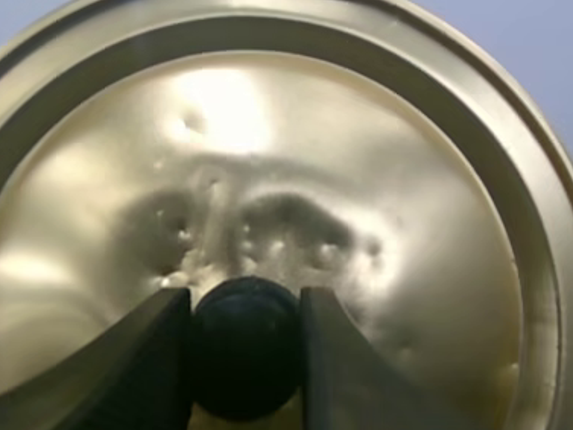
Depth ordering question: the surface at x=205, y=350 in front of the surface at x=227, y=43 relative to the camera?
Yes

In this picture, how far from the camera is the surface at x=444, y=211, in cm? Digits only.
14.3

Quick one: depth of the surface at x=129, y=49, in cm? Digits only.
13.9

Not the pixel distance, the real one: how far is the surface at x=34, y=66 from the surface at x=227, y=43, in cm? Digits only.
4.5

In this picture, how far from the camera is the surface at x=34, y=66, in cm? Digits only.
13.7

